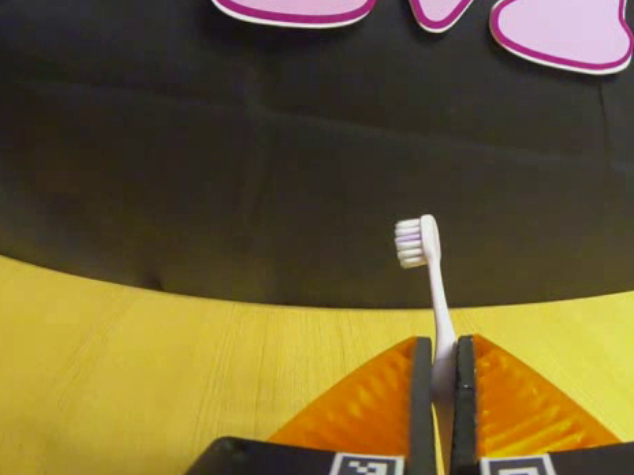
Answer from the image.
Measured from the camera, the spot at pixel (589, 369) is 14.3 inches away.
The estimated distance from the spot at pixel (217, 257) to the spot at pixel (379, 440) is 13.5 inches.
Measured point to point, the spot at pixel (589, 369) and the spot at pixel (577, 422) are 14.2 inches apart.
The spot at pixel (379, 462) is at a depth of 3.1 inches.
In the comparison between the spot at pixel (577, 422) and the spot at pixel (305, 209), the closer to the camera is the spot at pixel (577, 422).
